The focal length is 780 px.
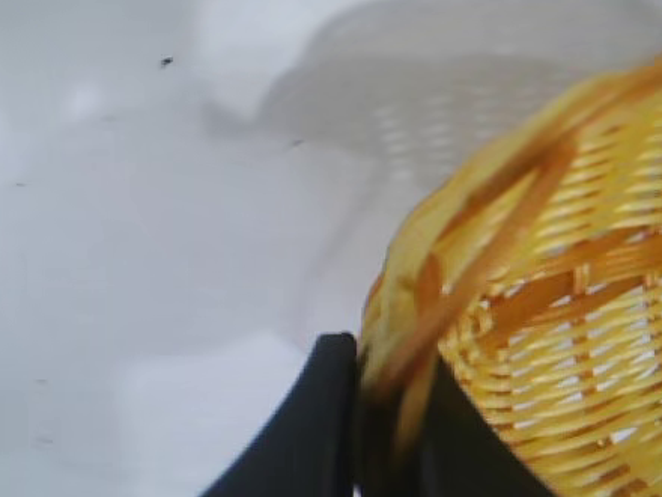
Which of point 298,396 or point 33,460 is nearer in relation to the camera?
point 298,396

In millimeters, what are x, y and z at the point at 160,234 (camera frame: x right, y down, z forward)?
(-48, -4, 221)

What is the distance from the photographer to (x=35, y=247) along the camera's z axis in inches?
8.55

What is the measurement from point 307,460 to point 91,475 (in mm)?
175

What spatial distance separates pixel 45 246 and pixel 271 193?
62 mm

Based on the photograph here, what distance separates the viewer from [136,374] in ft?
0.77

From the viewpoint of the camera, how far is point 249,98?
0.21m

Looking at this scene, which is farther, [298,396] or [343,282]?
[343,282]

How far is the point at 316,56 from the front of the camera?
0.698 feet

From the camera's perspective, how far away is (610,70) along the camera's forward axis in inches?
8.85

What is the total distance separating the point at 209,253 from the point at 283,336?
3.4 centimetres

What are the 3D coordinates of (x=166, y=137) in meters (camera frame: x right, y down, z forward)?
(-0.045, -0.030, 0.213)

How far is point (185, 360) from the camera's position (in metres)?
0.23

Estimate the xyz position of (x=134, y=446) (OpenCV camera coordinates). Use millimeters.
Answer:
(-58, 59, 240)

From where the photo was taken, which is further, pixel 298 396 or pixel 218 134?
pixel 218 134

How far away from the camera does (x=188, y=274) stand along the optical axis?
8.92 inches

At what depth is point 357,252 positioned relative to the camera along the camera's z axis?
232mm

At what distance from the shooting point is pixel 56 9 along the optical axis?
0.20m

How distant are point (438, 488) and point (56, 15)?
0.17 metres

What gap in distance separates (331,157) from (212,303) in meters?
0.06

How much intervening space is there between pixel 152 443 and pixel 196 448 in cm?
1.3
